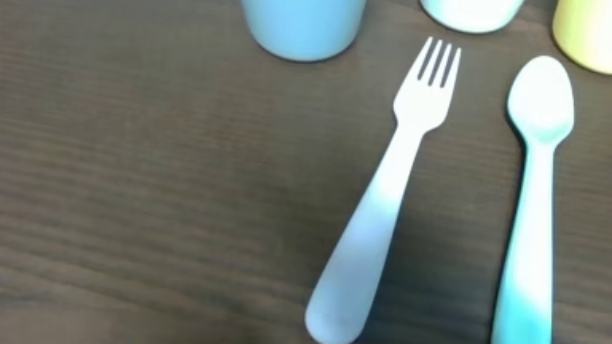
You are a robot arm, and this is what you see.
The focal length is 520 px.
Depth comparison of the pale blue spoon seen at (529, 209) and the surface at (518, 85): the farther is the surface at (518, 85).
The distance from the camera to the white fork seen at (381, 209) comes out to 8 inches.
The camera sees the surface at (410, 302) at a depth of 8 inches.
distance from the surface at (361, 128) to the pale blue spoon seen at (529, 209) is roughly 3 inches
The surface at (30, 145) is at a depth of 9 inches.
The surface at (201, 279) has a depth from the camera of 8 inches.
The surface at (595, 156) sits 9 inches from the camera.
